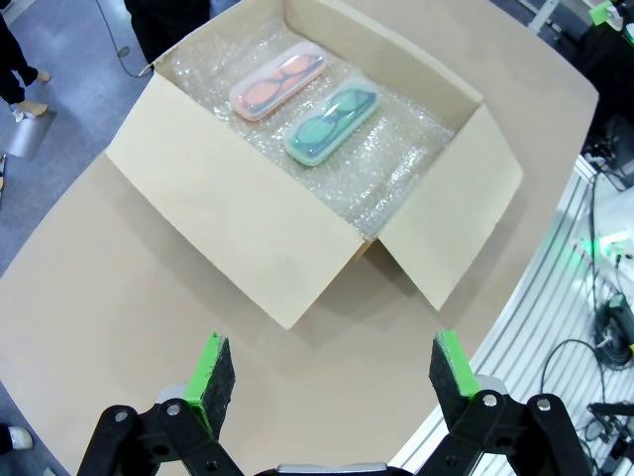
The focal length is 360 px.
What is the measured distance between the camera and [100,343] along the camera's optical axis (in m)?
0.403

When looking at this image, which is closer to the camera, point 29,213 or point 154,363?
point 154,363

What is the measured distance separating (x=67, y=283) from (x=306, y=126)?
40.3cm

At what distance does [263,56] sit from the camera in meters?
0.503

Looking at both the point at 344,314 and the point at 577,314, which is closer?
the point at 344,314

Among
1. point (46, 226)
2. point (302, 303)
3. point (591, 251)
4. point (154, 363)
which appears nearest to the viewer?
point (302, 303)

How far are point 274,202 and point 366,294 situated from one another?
0.167 metres

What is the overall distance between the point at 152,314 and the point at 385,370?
30.4 cm

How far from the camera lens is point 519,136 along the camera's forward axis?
1.737 ft

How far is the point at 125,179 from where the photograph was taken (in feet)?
1.518

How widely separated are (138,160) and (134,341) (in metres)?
0.231

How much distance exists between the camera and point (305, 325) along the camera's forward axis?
0.432 meters

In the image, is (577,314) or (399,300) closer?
(399,300)

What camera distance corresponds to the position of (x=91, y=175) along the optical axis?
46.0 centimetres

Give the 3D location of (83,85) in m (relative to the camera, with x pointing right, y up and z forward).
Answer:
(-1.255, 0.848, 1.514)

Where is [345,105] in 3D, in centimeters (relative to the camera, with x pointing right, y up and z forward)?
(4.0, 19.3, 47.7)

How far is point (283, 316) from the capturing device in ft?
1.237

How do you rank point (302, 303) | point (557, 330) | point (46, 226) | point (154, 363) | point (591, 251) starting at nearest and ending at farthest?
1. point (302, 303)
2. point (154, 363)
3. point (46, 226)
4. point (557, 330)
5. point (591, 251)

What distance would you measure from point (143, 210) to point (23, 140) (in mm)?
1743

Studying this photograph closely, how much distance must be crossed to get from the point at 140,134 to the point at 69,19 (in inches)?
92.70

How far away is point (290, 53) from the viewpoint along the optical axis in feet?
1.638

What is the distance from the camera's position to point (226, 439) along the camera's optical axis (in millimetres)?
387

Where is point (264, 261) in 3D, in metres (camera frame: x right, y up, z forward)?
(-0.056, -0.019, 0.377)
